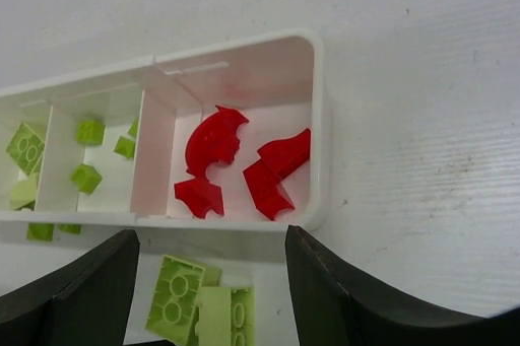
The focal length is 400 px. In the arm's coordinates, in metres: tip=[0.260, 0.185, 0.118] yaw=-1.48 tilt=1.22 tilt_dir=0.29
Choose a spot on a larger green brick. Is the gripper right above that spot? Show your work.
Larger green brick: at (173, 314)
Spot straight below the gripper: (296, 259)
Gap right in the picture ≈ -0.072 m
Gap up in the picture ≈ -0.030 m
Picture right, in the arm's axes = (cos(yaw), sin(yaw)) = (cos(-1.48), sin(-1.48)) = (0.091, -0.996)
Picture up, in the arm's axes = (-sin(yaw), cos(yaw)) = (0.996, 0.091)
Move = gap right × picture right + gap up × picture up = -0.072 × (0.091, -0.996) + (-0.030) × (0.996, 0.091) = (-0.036, 0.069) m
Target = tip + move = (0.260, 0.185) + (-0.036, 0.069) = (0.224, 0.254) m
Length of the move = √((-0.036)² + 0.069²) = 0.078 m
Lined up (within 0.02 m)? 0.078 ≥ 0.02, so no
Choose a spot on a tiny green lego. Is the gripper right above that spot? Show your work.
Tiny green lego: at (86, 179)
Spot straight below the gripper: (296, 259)
Gap right in the picture ≈ -0.151 m
Gap up in the picture ≈ 0.066 m
Picture right, in the arm's axes = (cos(yaw), sin(yaw)) = (cos(-1.48), sin(-1.48)) = (0.091, -0.996)
Picture up, in the arm's axes = (-sin(yaw), cos(yaw)) = (0.996, 0.091)
Move = gap right × picture right + gap up × picture up = -0.151 × (0.091, -0.996) + 0.066 × (0.996, 0.091) = (0.052, 0.156) m
Target = tip + move = (0.260, 0.185) + (0.052, 0.156) = (0.312, 0.341) m
Length of the move = √(0.052² + 0.156²) = 0.164 m
Lined up (within 0.02 m)? 0.164 ≥ 0.02, so no
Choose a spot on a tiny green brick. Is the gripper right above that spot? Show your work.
Tiny green brick: at (42, 231)
Spot straight below the gripper: (296, 259)
Gap right in the picture ≈ -0.207 m
Gap up in the picture ≈ 0.034 m
Picture right, in the arm's axes = (cos(yaw), sin(yaw)) = (cos(-1.48), sin(-1.48)) = (0.091, -0.996)
Picture up, in the arm's axes = (-sin(yaw), cos(yaw)) = (0.996, 0.091)
Move = gap right × picture right + gap up × picture up = -0.207 × (0.091, -0.996) + 0.034 × (0.996, 0.091) = (0.015, 0.209) m
Target = tip + move = (0.260, 0.185) + (0.015, 0.209) = (0.275, 0.394) m
Length of the move = √(0.015² + 0.209²) = 0.210 m
Lined up (within 0.02 m)? 0.210 ≥ 0.02, so no
